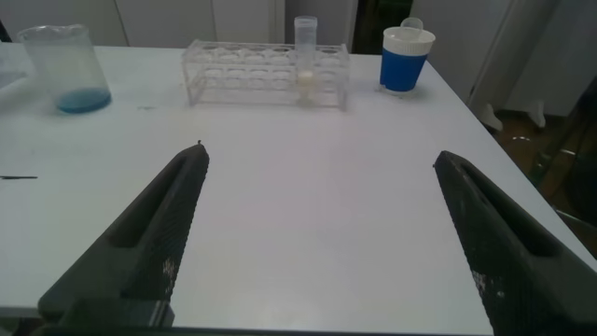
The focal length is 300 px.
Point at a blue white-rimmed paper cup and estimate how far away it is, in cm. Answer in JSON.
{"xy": [405, 51], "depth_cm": 45.2}
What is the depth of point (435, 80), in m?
0.547
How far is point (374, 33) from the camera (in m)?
2.632
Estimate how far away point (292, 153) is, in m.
0.373
